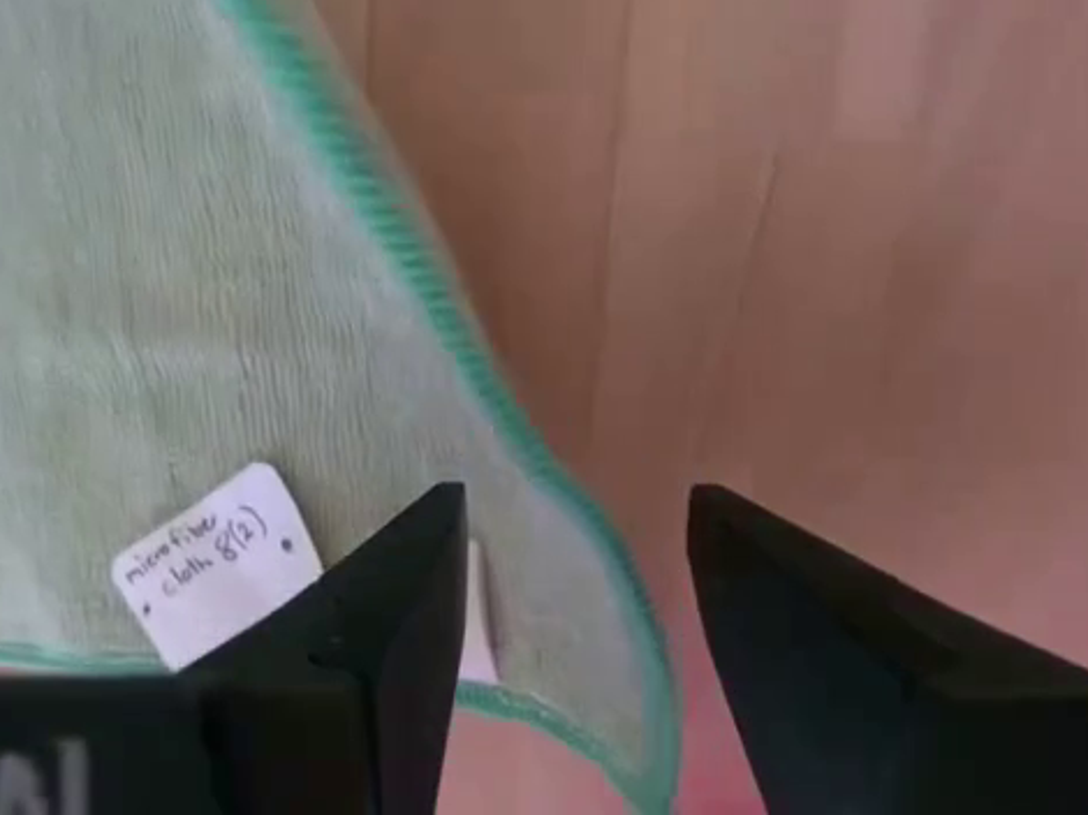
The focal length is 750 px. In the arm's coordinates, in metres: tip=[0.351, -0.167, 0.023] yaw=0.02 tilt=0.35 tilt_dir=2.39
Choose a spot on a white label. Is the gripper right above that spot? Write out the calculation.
White label: pixel (216, 559)
Where the gripper would land: (592, 475)
Error right in the image ≈ -0.084 m
Error up in the image ≈ -0.024 m
Image right, in the arm's axes = (cos(yaw), sin(yaw)) = (cos(0.02), sin(0.02)) = (1.000, 0.020)
Image up, in the arm's axes = (-sin(yaw), cos(yaw)) = (-0.020, 1.000)
Move = error right × image right + error up × image up = -0.084 × (1.000, 0.020) + (-0.024) × (-0.020, 1.000) = (-0.084, -0.026) m
Goal = tip + move = (0.351, -0.167) + (-0.084, -0.026) = (0.267, -0.193) m
Length of the move = √((-0.084)² + (-0.026)²) = 0.088 m
Lined up (within 0.02 m)? 0.088 ≥ 0.02, so no
